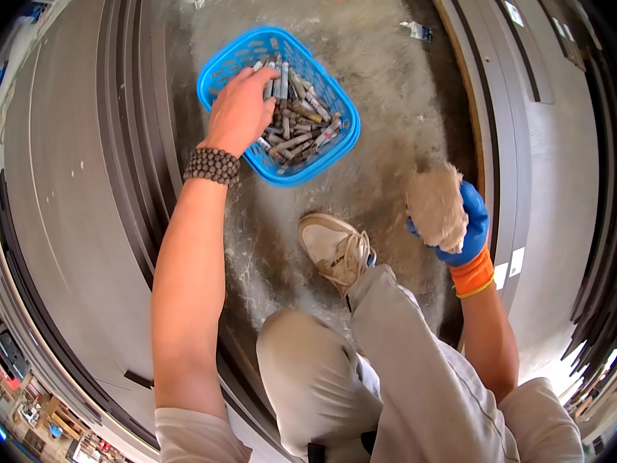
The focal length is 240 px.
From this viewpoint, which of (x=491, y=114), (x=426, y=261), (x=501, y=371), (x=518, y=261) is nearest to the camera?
(x=501, y=371)

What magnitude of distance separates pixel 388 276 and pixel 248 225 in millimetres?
306

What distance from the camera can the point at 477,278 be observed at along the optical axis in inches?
11.36

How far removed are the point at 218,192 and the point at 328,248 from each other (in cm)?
25.8

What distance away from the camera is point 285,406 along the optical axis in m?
0.31

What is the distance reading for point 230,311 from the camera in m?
0.57

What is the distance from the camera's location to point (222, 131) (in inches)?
10.12

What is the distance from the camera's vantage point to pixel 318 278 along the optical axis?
539mm

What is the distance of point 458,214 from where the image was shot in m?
0.25

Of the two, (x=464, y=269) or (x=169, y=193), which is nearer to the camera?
(x=464, y=269)

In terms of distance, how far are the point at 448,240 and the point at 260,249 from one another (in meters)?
0.39

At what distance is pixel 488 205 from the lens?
1.075ft

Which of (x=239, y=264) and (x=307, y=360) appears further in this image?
(x=239, y=264)

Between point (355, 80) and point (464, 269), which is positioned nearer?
point (464, 269)

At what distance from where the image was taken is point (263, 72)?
0.893ft

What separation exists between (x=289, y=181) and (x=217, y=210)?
12.9 cm

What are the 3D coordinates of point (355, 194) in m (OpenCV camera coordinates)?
(0.095, -0.076, 0.475)

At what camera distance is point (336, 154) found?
0.34m

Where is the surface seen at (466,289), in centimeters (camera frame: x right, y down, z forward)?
(24.7, 8.8, 30.3)

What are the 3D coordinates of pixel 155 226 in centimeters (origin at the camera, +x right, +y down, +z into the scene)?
(-21.9, -0.8, 28.9)

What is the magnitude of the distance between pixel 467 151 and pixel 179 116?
65.5cm

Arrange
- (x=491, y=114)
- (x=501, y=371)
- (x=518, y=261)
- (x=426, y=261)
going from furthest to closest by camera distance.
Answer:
(x=426, y=261) > (x=518, y=261) > (x=491, y=114) > (x=501, y=371)

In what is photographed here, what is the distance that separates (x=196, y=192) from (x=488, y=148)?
1.457 ft
